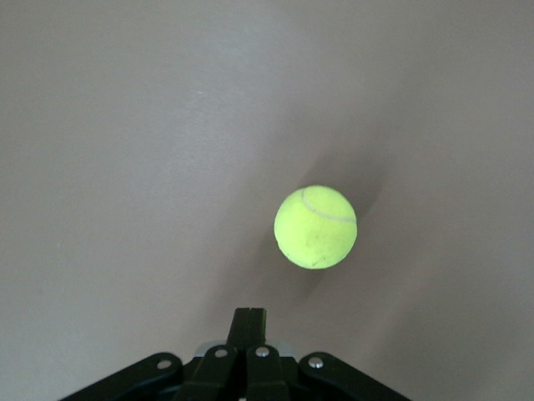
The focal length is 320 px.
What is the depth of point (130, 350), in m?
0.291
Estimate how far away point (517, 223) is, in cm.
28.7
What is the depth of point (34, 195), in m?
0.271
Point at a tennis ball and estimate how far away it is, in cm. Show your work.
Location: (314, 227)
Edge pixels: (286, 257), (345, 198)
Span in the image = √((345 − 286)² + (257 − 198)²) = 83 px
Physical span ≈ 6.2 cm
Depth = focal length × physical span / span in the image = 320 × 6.2 / 83 = 23.9 cm
